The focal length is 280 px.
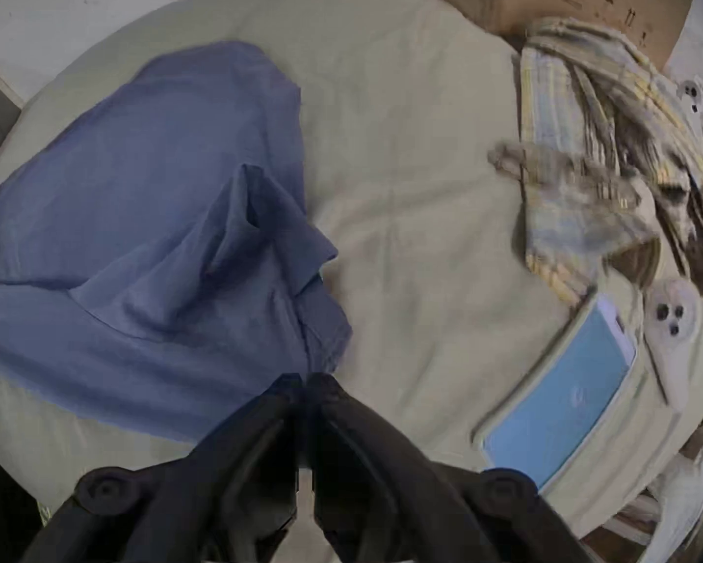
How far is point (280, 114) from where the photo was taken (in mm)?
209

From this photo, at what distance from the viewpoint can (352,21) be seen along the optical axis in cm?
27.0

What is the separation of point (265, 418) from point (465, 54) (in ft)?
1.277

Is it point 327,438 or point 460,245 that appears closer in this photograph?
point 327,438

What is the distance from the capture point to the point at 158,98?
0.687 ft

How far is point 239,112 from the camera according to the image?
0.207m

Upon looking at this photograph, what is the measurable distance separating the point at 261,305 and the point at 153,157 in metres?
0.183

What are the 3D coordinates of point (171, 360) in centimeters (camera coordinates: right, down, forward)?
(-12.5, 5.9, 16.4)

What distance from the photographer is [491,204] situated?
0.191m

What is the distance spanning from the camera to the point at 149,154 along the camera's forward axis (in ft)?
0.650

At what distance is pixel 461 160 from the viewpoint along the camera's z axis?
7.91 inches

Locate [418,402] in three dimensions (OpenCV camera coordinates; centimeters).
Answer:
(4.2, 7.2, 15.6)

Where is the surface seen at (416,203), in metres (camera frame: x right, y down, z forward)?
(0.047, -0.054, 0.191)

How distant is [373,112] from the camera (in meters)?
0.214

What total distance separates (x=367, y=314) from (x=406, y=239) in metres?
0.057

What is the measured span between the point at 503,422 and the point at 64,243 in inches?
16.02

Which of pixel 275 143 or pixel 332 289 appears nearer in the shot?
pixel 332 289

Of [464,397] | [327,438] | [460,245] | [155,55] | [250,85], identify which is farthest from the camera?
[155,55]

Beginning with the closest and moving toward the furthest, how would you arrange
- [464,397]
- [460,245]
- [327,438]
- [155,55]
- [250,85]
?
[327,438], [464,397], [460,245], [250,85], [155,55]

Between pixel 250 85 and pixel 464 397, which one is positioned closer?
pixel 464 397

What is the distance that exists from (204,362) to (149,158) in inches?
7.78

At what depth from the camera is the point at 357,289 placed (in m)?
0.176

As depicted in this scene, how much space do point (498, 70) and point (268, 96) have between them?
0.869 ft
